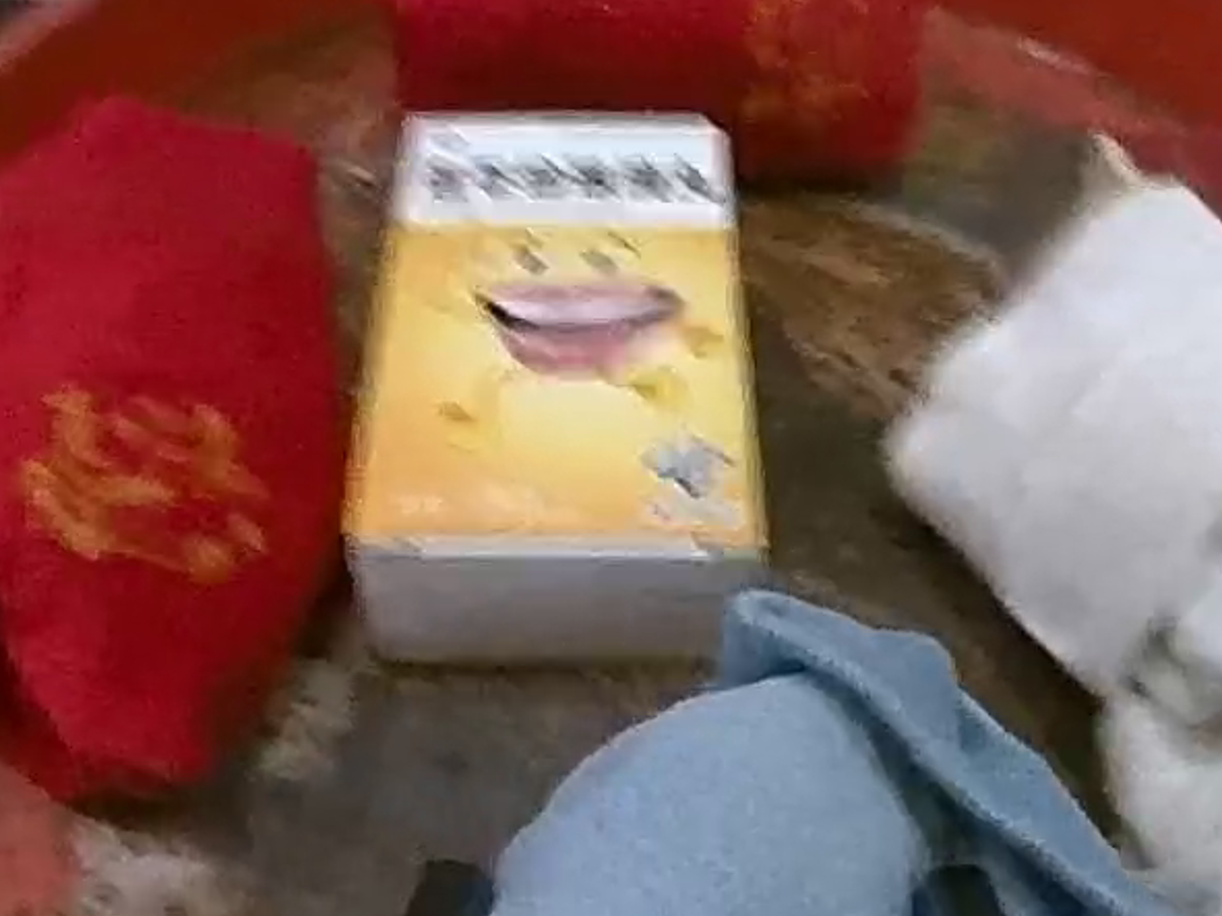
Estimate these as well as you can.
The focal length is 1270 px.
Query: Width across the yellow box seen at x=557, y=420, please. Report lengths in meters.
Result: 0.051
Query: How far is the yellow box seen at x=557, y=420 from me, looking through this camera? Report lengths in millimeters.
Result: 162
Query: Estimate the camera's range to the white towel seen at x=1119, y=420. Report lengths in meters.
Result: 0.156
